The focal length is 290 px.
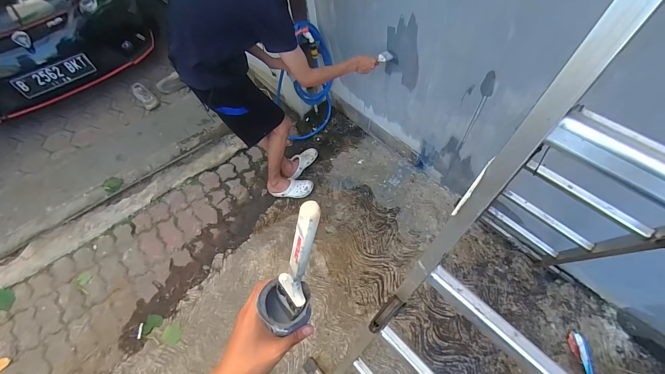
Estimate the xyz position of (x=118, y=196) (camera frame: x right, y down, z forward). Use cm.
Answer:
(-134.8, 6.2, 182.7)

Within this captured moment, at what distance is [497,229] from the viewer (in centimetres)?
157.4

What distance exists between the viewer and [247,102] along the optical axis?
4.120ft

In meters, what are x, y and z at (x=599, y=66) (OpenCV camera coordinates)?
(0.189, -0.085, 0.206)

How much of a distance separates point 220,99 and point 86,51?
1.715m

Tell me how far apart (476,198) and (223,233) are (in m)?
1.629

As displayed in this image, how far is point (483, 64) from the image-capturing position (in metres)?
1.091

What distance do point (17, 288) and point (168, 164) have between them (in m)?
1.001

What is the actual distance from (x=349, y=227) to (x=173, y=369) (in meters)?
1.096

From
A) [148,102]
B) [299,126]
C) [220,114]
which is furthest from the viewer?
[148,102]

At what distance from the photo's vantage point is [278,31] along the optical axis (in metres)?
0.976

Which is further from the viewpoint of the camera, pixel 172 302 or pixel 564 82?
pixel 172 302

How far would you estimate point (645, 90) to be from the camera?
0.769 m

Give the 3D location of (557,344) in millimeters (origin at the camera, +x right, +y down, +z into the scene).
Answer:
(1011, 709, 1306)

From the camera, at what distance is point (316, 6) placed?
5.068ft

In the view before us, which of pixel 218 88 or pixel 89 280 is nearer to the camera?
pixel 218 88

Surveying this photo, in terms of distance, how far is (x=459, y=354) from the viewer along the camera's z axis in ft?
4.342

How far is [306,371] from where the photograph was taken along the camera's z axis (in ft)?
4.333

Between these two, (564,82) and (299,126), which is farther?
(299,126)

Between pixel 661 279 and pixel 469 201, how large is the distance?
1.723 meters

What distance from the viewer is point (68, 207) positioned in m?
1.872

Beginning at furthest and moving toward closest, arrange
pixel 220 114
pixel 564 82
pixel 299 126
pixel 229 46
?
pixel 299 126 → pixel 220 114 → pixel 229 46 → pixel 564 82

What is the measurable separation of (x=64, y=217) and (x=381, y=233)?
1977 millimetres
